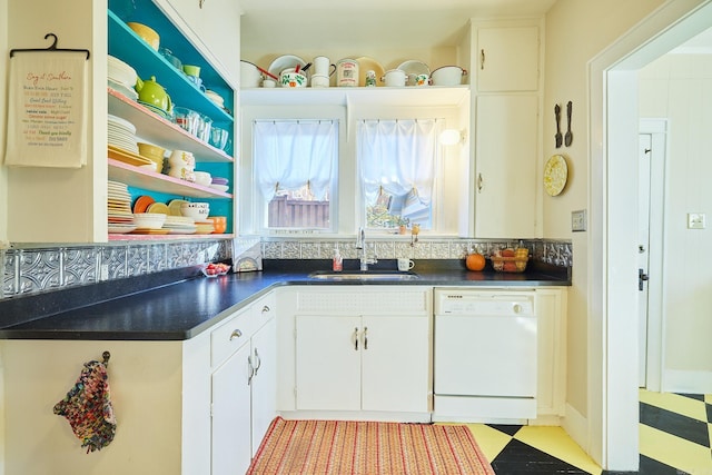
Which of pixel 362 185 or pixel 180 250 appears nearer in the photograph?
pixel 180 250

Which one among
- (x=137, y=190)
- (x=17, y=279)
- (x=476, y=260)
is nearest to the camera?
(x=17, y=279)

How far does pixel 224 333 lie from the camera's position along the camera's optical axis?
1.25 m

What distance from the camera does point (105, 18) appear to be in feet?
3.33

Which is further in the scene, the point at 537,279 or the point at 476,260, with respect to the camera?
the point at 476,260

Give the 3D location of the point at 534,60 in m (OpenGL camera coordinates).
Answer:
(1.21, 1.20, -2.21)

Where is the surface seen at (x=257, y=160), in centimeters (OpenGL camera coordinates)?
(-79, 62, -262)

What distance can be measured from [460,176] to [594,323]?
1299 mm

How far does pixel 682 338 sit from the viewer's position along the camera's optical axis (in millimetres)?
2340

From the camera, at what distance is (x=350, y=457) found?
170cm

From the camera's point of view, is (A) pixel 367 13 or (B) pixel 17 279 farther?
(A) pixel 367 13

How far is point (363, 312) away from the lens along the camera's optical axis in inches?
77.4

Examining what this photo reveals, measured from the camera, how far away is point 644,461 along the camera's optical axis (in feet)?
5.54

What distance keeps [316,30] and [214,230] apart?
1590 millimetres

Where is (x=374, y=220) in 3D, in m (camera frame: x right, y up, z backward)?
(0.15, 0.13, -2.62)

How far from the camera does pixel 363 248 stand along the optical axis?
7.95ft

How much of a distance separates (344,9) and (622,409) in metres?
2.79

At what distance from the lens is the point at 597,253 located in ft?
5.55

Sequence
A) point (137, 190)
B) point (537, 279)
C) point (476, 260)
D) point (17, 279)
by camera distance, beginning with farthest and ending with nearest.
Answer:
point (476, 260) → point (537, 279) → point (137, 190) → point (17, 279)

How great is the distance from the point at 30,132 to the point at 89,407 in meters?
0.81

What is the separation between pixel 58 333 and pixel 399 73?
7.57ft

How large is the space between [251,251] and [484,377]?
176 centimetres

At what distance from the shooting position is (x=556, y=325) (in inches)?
77.3
